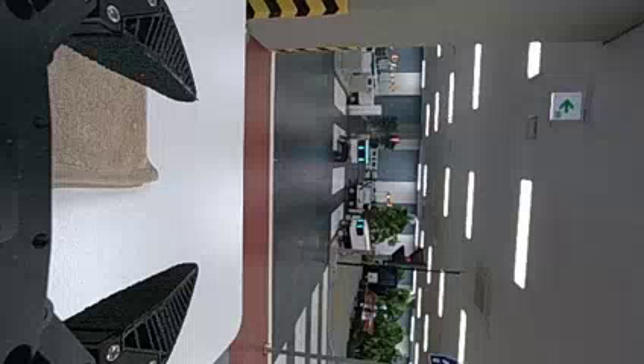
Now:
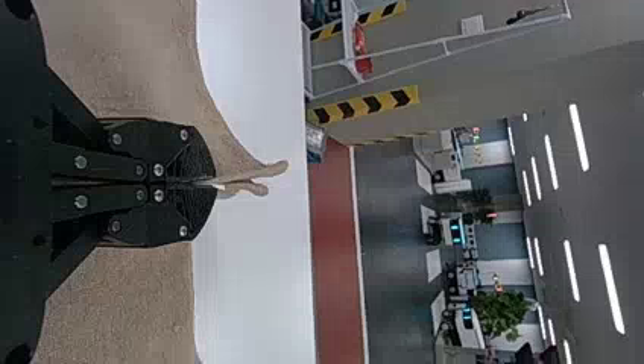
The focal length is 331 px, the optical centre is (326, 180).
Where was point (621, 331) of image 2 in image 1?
[468, 237]
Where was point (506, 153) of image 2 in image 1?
[416, 86]
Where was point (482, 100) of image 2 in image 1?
[404, 24]
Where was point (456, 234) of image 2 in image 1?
[361, 154]
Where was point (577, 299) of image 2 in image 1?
[446, 214]
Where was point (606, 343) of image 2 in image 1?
[457, 246]
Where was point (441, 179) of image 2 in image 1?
[355, 102]
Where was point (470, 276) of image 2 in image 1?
[367, 193]
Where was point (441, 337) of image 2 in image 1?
[336, 241]
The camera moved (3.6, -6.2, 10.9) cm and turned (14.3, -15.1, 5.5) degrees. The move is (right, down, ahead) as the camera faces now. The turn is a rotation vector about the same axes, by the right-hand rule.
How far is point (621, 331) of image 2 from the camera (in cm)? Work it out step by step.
Match in image 1: (468, 237)
Lens distortion: small
With the camera's turn undone = (468, 237) rotated by (-14.3, 15.1, -5.5) degrees = (618, 325)
Disparity in y = 325 - 331 = -6 px, too small to triangulate
Estimated depth ≈ 456.5 cm
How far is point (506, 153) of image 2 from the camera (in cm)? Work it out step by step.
Match in image 1: (416, 86)
Lens distortion: small
With the camera's turn undone = (416, 86) rotated by (-14.3, 15.1, -5.5) degrees = (507, 153)
Disparity in x = 507 - 506 = 1 px, too small to triangulate
Estimated depth ≈ 1162.6 cm
